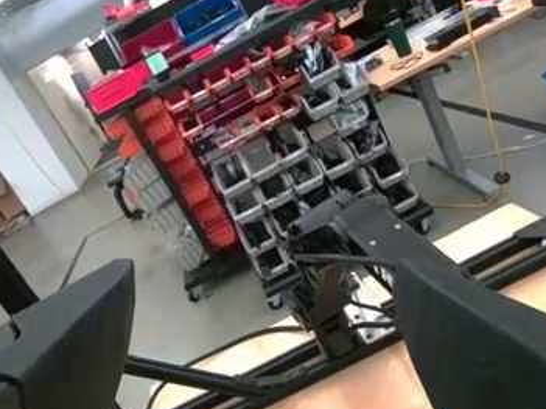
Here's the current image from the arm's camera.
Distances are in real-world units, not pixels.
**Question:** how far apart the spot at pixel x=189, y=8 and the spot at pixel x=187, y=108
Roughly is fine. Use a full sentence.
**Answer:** The direct distance between the spot at pixel x=189, y=8 and the spot at pixel x=187, y=108 works out to 209 cm.

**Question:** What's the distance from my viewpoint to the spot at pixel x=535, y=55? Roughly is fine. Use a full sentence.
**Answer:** Seen from the camera, the spot at pixel x=535, y=55 lies at a depth of 386 cm.

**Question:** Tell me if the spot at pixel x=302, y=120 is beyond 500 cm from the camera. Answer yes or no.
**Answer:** no

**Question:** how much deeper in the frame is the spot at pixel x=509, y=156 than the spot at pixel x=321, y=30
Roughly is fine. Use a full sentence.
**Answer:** How much farther the spot at pixel x=509, y=156 is than the spot at pixel x=321, y=30 from the camera: 61 cm.

